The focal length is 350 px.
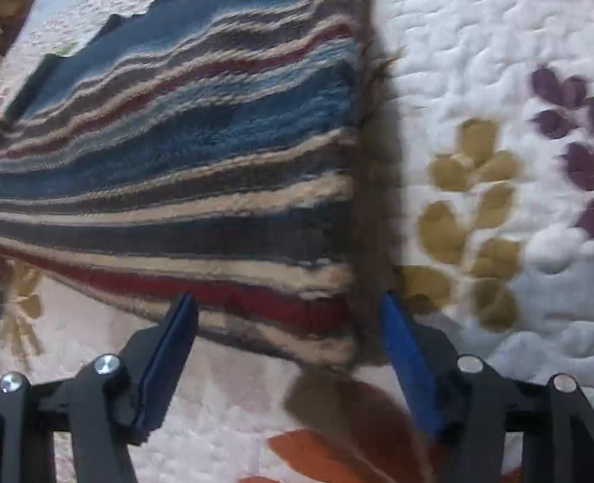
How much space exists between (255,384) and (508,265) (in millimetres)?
129

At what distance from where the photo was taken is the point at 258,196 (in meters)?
0.145

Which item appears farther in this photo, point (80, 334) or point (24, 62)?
point (24, 62)

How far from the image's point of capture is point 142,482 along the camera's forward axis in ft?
0.615

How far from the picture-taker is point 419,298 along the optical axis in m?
0.143

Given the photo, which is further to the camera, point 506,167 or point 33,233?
point 33,233

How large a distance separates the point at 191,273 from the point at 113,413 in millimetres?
103

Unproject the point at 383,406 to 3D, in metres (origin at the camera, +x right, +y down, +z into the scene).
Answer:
(0.037, 0.071, 0.137)

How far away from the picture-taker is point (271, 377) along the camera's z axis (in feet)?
0.527

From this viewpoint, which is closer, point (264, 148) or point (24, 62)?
point (264, 148)

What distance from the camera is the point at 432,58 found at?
15.8 centimetres

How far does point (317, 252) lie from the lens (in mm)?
127

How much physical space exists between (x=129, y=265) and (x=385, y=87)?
17.3 cm

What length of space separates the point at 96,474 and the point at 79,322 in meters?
0.237

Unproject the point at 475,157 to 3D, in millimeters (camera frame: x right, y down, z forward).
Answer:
(80, -36, 140)

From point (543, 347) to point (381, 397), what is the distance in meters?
0.072

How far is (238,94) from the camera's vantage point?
0.536 feet

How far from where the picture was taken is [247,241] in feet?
0.483

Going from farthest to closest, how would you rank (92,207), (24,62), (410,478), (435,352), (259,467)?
(24,62), (92,207), (259,467), (410,478), (435,352)

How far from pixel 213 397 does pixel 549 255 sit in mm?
177

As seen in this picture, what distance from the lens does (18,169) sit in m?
0.275

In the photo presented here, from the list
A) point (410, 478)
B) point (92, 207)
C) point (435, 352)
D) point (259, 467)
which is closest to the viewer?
point (435, 352)

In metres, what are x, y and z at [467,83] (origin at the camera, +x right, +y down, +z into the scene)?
(0.085, -0.077, 0.147)
